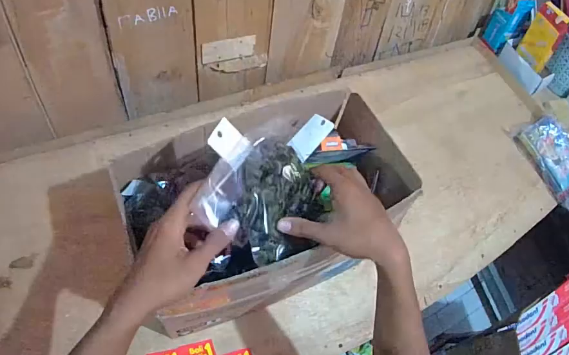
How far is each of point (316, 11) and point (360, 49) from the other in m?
0.227

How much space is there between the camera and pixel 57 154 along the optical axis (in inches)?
30.79

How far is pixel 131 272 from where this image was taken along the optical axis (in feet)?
1.170

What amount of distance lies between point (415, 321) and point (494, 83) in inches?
37.56

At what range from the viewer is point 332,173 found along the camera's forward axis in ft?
1.474

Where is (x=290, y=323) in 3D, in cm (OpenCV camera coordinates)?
(2.1, 26.4, 68.2)

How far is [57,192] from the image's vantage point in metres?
0.720

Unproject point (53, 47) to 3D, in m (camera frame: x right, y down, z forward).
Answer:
(-0.456, -0.252, 0.657)

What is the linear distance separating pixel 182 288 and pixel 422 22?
102.8cm

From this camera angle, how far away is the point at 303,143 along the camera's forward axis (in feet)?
1.839

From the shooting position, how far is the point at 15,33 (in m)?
0.586

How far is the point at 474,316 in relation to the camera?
1527 millimetres

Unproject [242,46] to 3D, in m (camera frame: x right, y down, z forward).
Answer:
(-0.091, -0.297, 0.861)

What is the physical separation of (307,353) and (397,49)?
2.838 feet

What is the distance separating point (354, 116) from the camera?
0.623 meters

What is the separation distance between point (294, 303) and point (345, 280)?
108 millimetres

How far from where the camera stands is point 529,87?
1.104 metres
